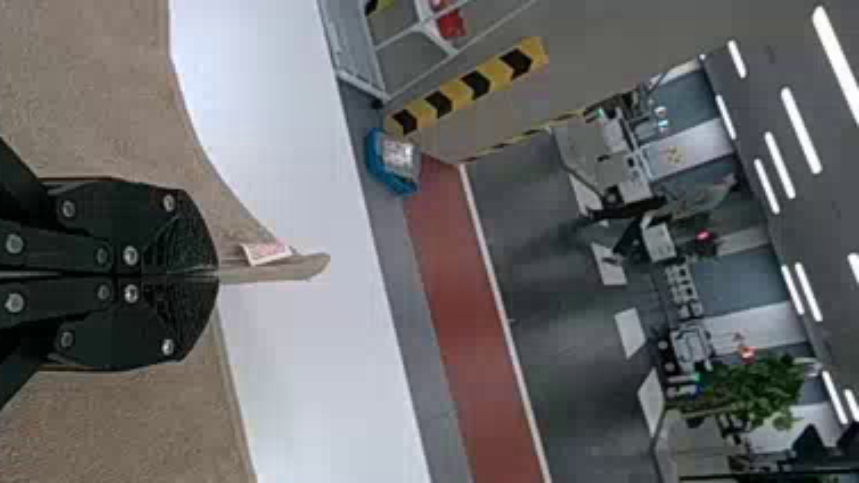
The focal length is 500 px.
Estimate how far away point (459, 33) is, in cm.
201.8
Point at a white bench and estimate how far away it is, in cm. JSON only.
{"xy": [315, 365], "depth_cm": 39.5}
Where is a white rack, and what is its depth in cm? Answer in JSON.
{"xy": [354, 51], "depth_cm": 223.8}
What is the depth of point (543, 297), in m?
4.007
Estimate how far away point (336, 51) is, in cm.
210.7
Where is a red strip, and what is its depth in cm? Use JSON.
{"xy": [479, 377], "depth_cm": 264.0}
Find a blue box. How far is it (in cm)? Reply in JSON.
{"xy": [377, 169], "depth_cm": 217.8}
